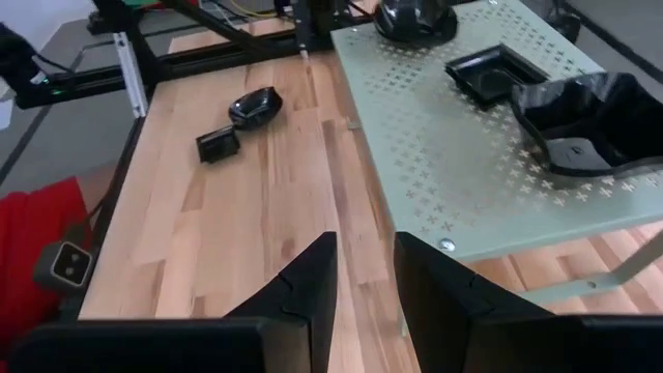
Aligning the claw with the black plate at (487,72) in the end effector's frame takes 0.124m right and 0.047m up.
The approach-axis offset between the TCP and the black plate at (487,72) is 0.223m.
